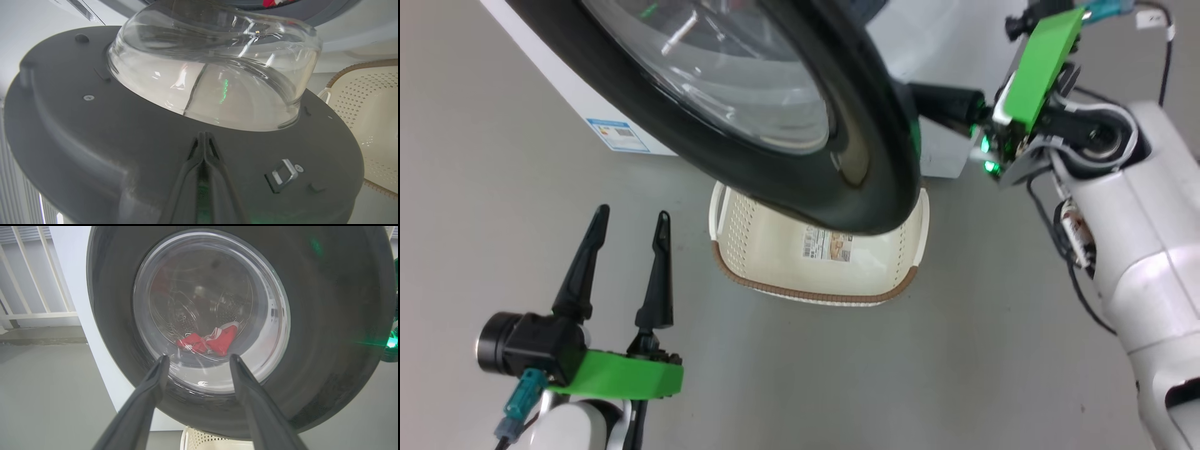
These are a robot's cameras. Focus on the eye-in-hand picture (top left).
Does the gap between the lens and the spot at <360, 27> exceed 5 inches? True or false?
True.
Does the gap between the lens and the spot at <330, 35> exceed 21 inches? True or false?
False.
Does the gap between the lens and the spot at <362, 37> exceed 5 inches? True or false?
True.
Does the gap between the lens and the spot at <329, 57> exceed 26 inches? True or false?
False.
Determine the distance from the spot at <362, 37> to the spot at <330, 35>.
0.052 metres.
